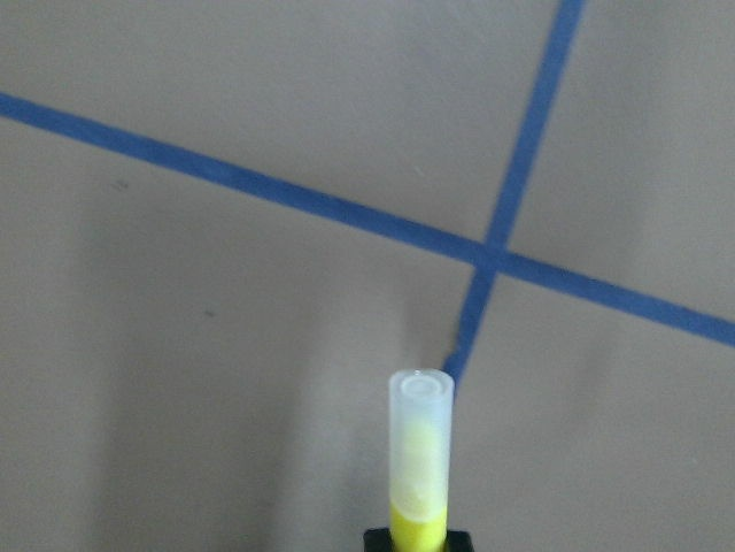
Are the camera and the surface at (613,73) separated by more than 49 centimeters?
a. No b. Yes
a. No
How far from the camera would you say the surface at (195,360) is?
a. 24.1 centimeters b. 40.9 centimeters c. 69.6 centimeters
a. 24.1 centimeters
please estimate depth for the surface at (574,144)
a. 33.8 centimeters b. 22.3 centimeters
b. 22.3 centimeters
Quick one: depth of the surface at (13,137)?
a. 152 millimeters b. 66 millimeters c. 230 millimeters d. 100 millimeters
c. 230 millimeters
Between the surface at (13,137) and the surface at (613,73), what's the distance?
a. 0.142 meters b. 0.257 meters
b. 0.257 meters
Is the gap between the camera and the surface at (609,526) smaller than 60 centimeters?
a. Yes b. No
a. Yes
